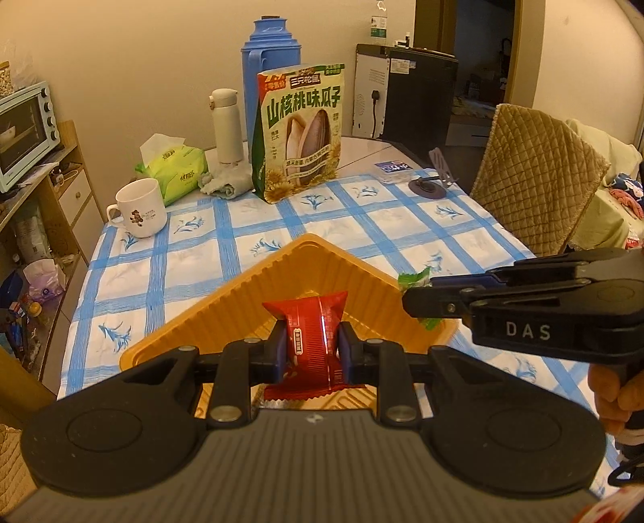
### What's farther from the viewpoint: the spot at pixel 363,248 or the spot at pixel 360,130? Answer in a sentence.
Comparing the spot at pixel 363,248 with the spot at pixel 360,130, the object at greater depth is the spot at pixel 360,130.

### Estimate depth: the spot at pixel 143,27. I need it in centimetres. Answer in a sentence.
The spot at pixel 143,27 lies at roughly 73.6 centimetres from the camera.

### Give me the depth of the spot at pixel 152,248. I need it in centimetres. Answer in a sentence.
The spot at pixel 152,248 appears at a camera distance of 45.5 centimetres.

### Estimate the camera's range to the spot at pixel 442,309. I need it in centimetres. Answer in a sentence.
The distance between the camera and the spot at pixel 442,309 comes out to 15.3 centimetres.

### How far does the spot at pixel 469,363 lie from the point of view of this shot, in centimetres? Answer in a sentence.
The distance between the camera and the spot at pixel 469,363 comes out to 8.1 centimetres.

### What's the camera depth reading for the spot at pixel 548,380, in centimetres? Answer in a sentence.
The distance between the camera and the spot at pixel 548,380 comes out to 26.9 centimetres.

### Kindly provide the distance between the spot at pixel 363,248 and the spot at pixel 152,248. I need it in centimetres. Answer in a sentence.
The Euclidean distance from the spot at pixel 363,248 to the spot at pixel 152,248 measures 34.8 centimetres.

